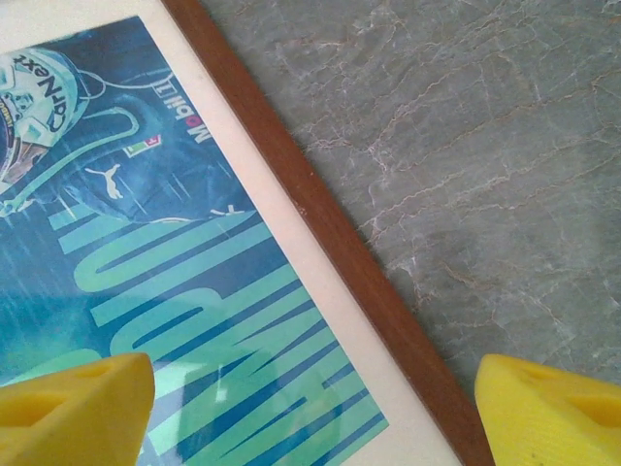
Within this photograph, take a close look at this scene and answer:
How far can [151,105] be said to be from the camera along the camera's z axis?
0.799 ft

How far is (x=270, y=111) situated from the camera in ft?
0.83

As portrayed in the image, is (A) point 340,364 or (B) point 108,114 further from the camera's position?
(B) point 108,114

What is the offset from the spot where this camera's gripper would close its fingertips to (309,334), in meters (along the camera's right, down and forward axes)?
(-0.003, 0.024, 0.121)

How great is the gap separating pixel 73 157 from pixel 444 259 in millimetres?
226

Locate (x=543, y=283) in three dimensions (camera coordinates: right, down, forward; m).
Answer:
(0.122, 0.029, 0.200)

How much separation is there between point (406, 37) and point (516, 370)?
0.687 ft

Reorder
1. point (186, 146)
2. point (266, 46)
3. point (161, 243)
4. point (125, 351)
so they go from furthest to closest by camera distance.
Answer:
point (266, 46) > point (186, 146) > point (161, 243) > point (125, 351)

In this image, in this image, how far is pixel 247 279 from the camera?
219 mm

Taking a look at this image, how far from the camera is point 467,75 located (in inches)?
8.53

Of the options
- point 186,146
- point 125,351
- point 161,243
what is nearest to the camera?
point 125,351

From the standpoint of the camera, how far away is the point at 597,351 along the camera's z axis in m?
0.19

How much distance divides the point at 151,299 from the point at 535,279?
207 mm

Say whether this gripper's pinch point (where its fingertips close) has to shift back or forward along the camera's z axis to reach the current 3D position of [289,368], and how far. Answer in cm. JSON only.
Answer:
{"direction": "forward", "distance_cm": 11.5}

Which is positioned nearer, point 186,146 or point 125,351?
point 125,351

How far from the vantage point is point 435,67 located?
0.22 metres

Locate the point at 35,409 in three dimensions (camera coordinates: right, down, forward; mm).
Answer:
(-53, 34, 71)

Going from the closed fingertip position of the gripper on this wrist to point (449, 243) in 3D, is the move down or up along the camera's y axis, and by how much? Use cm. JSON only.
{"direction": "up", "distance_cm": 2.8}

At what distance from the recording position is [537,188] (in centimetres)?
20.3

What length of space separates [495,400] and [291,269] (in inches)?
5.92

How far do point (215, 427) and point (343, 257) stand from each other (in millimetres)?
114

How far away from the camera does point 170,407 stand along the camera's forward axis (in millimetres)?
191

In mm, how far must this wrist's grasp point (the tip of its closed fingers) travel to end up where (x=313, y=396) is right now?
125

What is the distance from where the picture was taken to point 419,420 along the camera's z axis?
0.21 metres

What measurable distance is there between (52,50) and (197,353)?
0.22m

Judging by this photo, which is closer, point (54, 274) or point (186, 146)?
point (54, 274)

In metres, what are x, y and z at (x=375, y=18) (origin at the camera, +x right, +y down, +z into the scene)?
(0.038, -0.132, 0.236)
